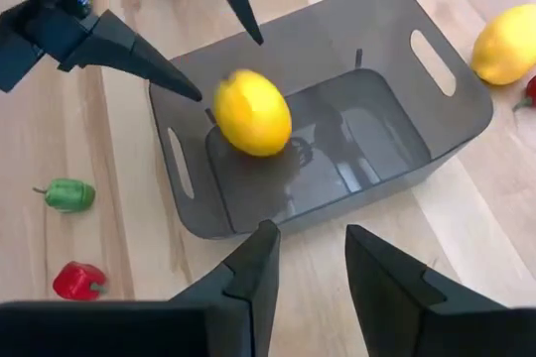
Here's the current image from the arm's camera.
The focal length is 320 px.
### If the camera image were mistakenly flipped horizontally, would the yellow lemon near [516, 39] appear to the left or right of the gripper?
left

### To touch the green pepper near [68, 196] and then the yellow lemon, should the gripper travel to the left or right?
right

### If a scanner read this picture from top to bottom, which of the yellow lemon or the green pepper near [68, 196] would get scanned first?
the yellow lemon

